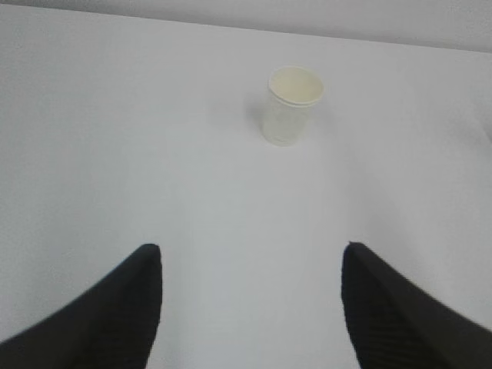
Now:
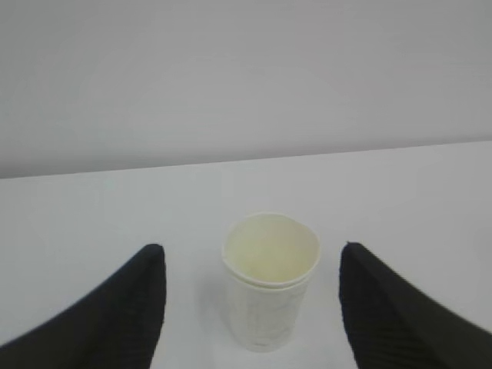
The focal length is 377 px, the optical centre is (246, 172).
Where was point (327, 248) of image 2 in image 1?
[329, 102]
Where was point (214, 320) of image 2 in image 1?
[253, 125]
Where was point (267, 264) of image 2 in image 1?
[290, 99]
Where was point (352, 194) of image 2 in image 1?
[358, 71]
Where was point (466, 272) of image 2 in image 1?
[412, 132]
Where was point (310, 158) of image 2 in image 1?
[335, 39]
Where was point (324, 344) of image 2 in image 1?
[312, 148]
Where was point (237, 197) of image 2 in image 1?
[276, 58]
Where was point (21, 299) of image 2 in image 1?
[143, 92]
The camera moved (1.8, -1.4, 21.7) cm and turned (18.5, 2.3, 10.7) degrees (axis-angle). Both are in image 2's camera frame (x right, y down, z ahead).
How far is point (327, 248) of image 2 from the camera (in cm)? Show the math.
In image 1: (329, 102)
Lens distortion: small
Corrected for the turn = (329, 102) rotated by (-18.5, -2.3, -10.7) degrees = (309, 212)
Disparity in y = 212 - 248 = -36 px
Pixels from centre = 212 - 172 = 40 px
Depth = (focal length * move down - pixels from centre * move ahead) / disparity = (377 * (-1.4) - 40 * 21.7) / (-36) = (-527.8 - 868) / (-36) = -1395.8 / (-36) = 38.8 cm
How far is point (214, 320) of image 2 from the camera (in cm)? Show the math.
In image 1: (253, 125)
Lens distortion: small
Corrected for the turn = (253, 125) rotated by (-18.5, -2.3, -10.7) degrees = (240, 248)
Disparity in y = 248 - 320 = -72 px
Pixels from centre = 248 - 172 = 76 px
Depth = (focal length * move down - pixels from centre * move ahead) / disparity = (377 * (-1.4) - 76 * 21.7) / (-72) = (-527.8 - 1649.2) / (-72) = -2177 / (-72) = 30.2 cm
